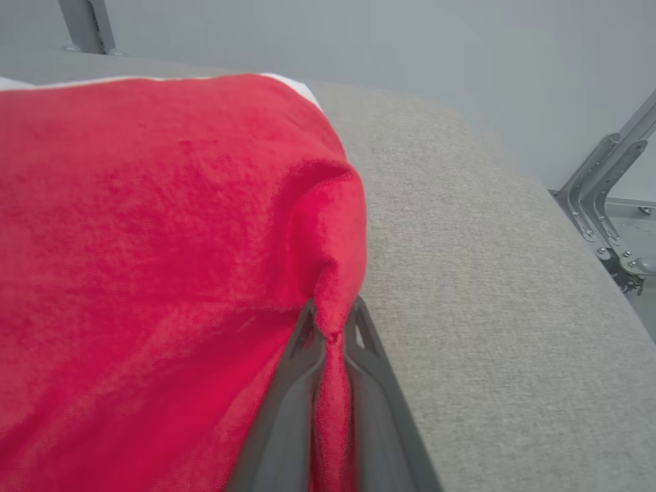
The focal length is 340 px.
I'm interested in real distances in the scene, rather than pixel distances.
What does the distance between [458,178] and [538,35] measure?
1.695 ft

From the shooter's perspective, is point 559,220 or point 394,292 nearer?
point 394,292

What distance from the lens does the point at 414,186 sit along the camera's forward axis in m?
0.229

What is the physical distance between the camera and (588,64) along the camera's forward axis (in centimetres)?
61.9

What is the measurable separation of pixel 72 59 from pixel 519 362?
388 mm

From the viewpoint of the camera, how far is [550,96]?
2.166ft

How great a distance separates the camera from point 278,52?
1.879 feet

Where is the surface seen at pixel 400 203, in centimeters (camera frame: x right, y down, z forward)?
(4.5, -2.6, 21.2)

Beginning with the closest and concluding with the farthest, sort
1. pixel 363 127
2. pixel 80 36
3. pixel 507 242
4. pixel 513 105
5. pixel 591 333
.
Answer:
pixel 591 333 < pixel 507 242 < pixel 363 127 < pixel 80 36 < pixel 513 105

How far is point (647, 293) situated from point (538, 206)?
0.734 metres

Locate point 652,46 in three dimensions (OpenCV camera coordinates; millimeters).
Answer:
(577, -357, 598)

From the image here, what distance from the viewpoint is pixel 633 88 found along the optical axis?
65.5 centimetres

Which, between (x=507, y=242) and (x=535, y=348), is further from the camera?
(x=507, y=242)

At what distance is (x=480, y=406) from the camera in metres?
0.131

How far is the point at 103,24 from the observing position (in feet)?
1.721

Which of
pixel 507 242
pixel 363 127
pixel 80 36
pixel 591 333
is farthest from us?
pixel 80 36

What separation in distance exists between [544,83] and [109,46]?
2.477ft

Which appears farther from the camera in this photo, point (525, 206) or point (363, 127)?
point (363, 127)

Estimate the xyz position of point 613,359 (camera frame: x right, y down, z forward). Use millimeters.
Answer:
(144, 57, 162)

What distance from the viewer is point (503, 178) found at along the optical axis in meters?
0.265

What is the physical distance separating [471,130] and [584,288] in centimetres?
18.4

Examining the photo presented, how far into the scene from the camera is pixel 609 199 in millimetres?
851

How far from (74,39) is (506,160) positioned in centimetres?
65.2
